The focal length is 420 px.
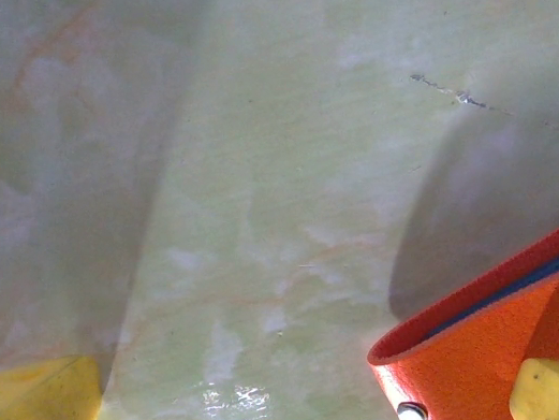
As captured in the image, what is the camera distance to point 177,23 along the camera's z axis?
3.45 inches

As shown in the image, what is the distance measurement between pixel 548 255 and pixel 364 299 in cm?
4.3

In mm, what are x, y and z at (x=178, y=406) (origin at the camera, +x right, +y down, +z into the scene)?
(-23, 46, 98)

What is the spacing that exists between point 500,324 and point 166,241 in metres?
0.072

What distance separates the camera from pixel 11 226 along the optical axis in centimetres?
9.2

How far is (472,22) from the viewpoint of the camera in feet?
0.290

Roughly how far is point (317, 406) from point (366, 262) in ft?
0.120

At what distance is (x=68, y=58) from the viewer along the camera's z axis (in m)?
0.088

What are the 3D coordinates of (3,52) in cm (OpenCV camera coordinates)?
(-5.5, -3.2, 8.8)

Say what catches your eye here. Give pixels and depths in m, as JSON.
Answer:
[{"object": "metal snap stud", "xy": [413, 415], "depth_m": 0.085}]

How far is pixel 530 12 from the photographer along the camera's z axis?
0.290 feet

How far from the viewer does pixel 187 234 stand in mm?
93

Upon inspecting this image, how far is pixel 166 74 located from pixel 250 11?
0.022 m

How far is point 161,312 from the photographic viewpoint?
95mm

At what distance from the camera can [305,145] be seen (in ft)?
0.299
